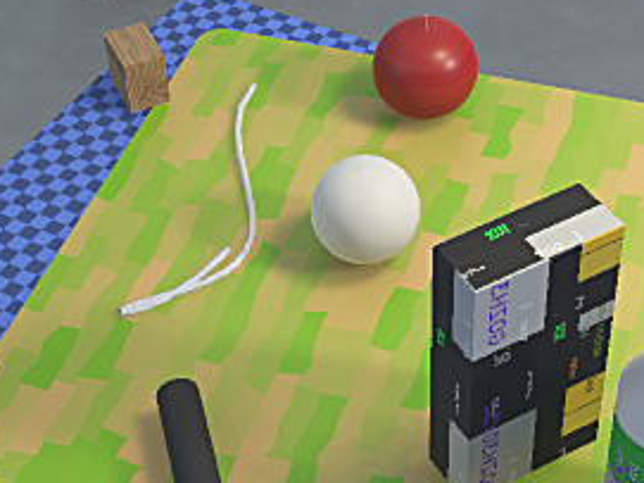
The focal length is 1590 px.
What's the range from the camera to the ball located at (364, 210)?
94.4 centimetres.
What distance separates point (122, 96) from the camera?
111.6 centimetres.
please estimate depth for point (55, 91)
231.9 centimetres.
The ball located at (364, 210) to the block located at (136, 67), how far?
22.9 centimetres.
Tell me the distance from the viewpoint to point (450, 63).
104.5 centimetres.
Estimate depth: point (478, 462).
83.6 centimetres.
